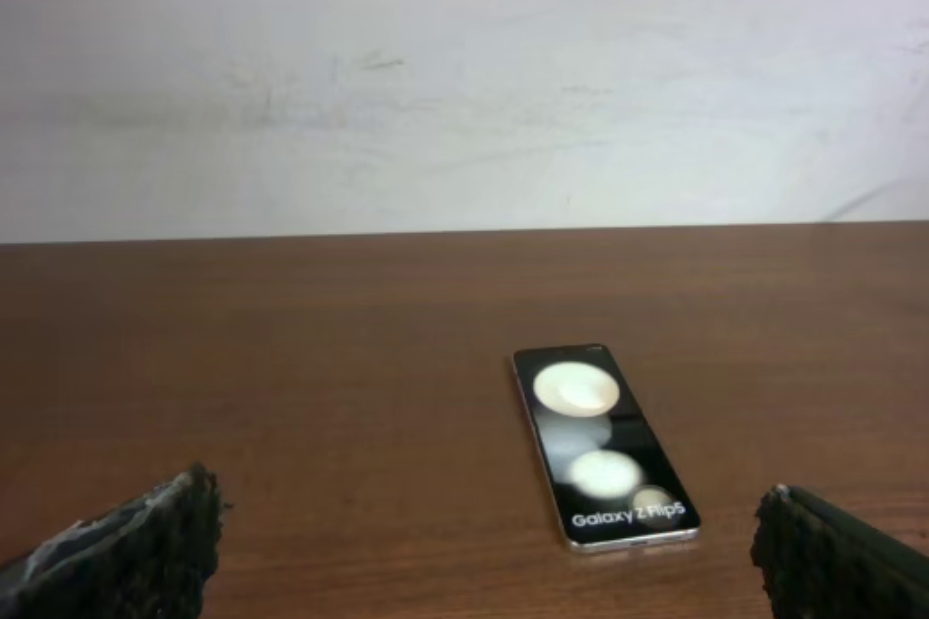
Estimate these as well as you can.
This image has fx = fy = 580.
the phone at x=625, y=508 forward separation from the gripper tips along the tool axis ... 15.5 centimeters
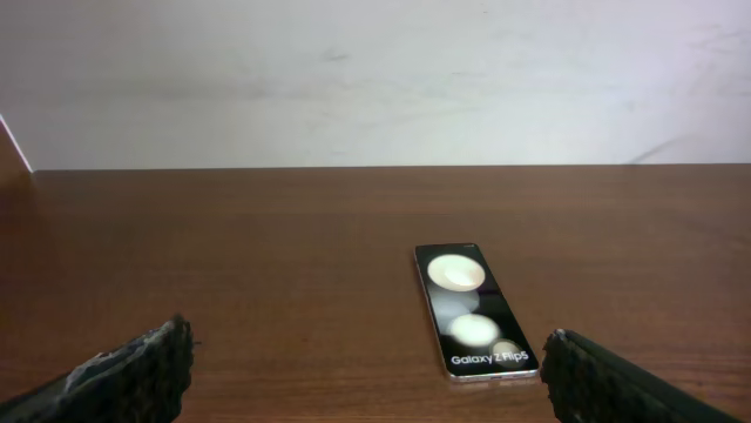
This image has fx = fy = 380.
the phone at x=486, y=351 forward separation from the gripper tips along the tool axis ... 14.9 centimeters
